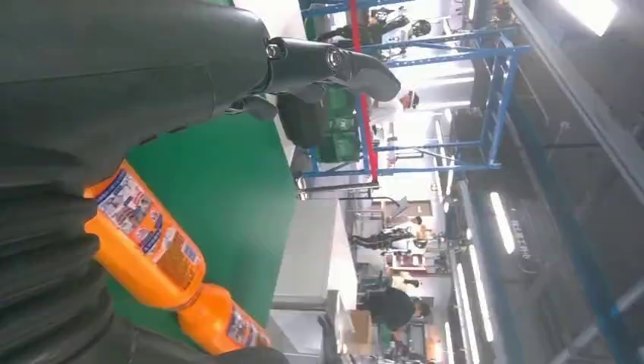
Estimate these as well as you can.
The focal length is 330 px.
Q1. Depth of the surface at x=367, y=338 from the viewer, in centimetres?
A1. 163.8 centimetres or so.

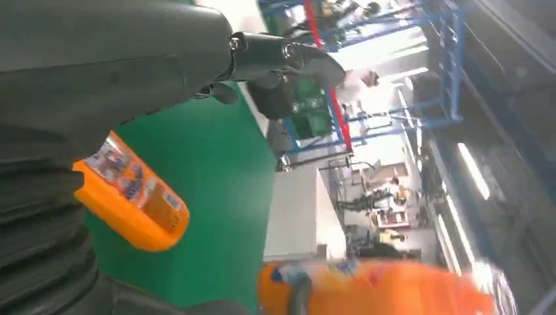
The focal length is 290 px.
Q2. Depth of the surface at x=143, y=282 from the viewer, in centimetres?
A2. 35.8 centimetres or so.

